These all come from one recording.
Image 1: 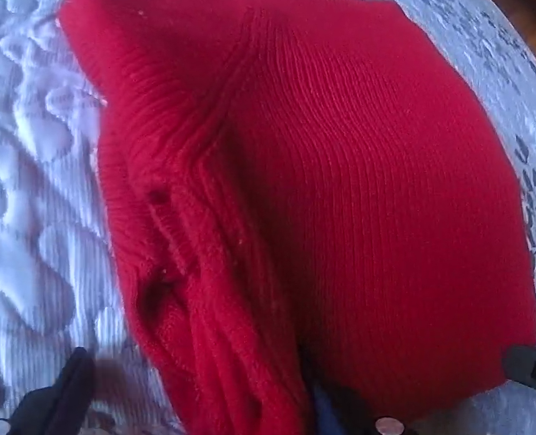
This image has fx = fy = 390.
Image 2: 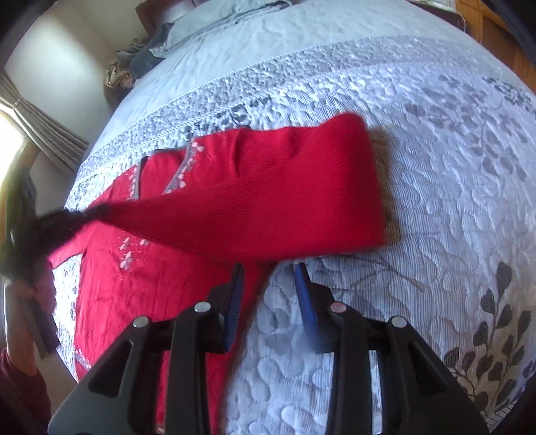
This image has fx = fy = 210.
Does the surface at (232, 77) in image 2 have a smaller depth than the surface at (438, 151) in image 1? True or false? False.
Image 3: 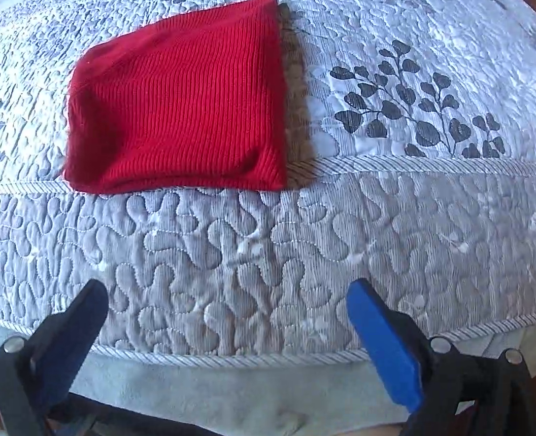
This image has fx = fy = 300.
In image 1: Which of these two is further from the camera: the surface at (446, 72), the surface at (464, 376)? The surface at (446, 72).
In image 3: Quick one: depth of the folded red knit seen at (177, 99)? 252 mm.
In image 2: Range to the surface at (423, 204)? 137 mm.
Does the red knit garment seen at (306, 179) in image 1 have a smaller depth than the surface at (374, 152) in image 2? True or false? True.
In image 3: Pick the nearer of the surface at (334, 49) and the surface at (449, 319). The surface at (449, 319).
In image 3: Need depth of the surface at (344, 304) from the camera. 213 mm.
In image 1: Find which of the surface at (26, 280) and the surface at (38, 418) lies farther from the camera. The surface at (26, 280).
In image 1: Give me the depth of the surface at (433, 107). 185 mm.
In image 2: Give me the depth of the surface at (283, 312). 157 mm.
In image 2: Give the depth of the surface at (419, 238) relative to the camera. 130 mm.
